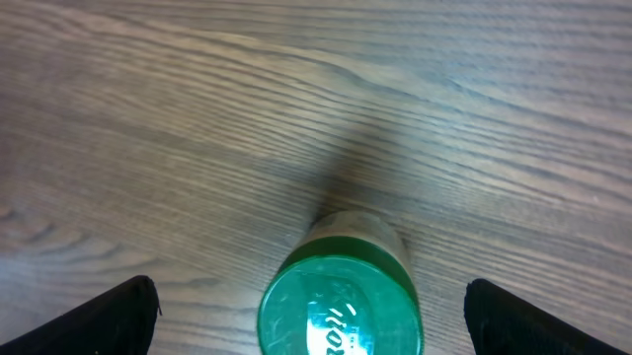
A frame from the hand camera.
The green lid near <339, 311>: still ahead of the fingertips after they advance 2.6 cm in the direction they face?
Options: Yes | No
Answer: No
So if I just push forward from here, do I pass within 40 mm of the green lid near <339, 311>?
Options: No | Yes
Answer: Yes
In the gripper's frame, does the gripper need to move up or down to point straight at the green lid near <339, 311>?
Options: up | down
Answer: down
